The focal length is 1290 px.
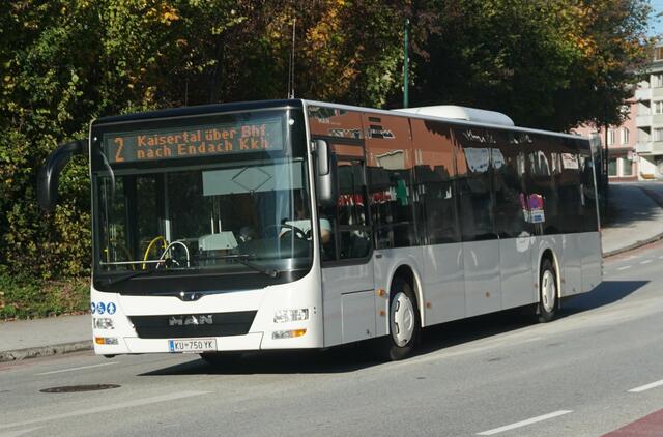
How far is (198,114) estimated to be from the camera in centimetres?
1334

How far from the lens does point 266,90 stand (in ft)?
105

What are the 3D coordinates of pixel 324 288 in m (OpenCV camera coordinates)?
(-0.07, 0.71, 13.05)

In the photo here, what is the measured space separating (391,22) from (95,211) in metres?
25.6

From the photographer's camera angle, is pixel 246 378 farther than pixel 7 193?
No

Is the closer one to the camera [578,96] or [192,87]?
[192,87]

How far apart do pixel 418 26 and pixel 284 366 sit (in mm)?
24895

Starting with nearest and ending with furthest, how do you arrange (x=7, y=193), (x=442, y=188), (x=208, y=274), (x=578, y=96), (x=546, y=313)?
(x=208, y=274) < (x=442, y=188) < (x=546, y=313) < (x=7, y=193) < (x=578, y=96)

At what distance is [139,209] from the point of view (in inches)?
532

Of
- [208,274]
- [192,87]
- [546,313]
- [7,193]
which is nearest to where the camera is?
[208,274]

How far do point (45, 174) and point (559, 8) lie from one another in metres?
37.9

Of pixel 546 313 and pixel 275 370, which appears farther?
pixel 546 313

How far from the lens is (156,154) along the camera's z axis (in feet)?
44.1

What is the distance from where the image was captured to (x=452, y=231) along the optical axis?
1655 centimetres

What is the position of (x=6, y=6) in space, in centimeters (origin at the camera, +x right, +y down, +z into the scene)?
(-611, -398, 2420)

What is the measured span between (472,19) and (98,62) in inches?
812

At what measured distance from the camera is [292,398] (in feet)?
37.5

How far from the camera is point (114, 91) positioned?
87.9 ft

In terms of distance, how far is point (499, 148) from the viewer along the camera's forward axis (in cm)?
1870

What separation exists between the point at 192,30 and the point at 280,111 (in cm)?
1536

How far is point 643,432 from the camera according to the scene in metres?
9.04

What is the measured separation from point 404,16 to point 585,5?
1685 centimetres

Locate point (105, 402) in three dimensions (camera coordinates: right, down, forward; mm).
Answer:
(-2046, 1662, 11633)
